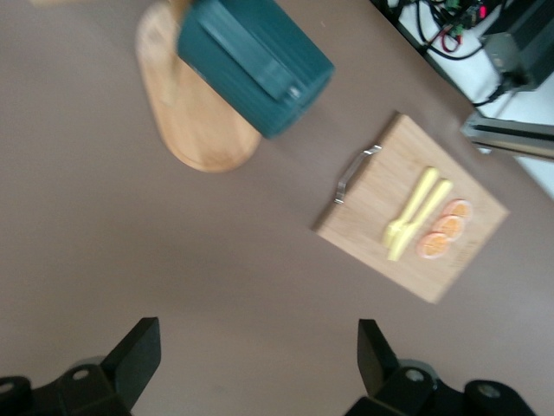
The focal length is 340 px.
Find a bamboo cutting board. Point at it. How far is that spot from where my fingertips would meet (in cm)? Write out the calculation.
Where the fingertips would meet: at (258, 338), depth ≈ 16.4 cm
Bamboo cutting board: at (352, 224), depth ≈ 57.8 cm
Ahead = object depth - fingertip depth = 57.8 - 16.4 = 41.4 cm
Right of the fingertips ≈ 13.6 cm
Down from the fingertips ≈ -4.0 cm
Total distance = √(ahead² + right² + down²) = √(41.4² + 13.6² + (-4.0)²) = 43.8 cm
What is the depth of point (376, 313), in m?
0.69
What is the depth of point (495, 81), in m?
0.58
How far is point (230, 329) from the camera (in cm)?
60.2
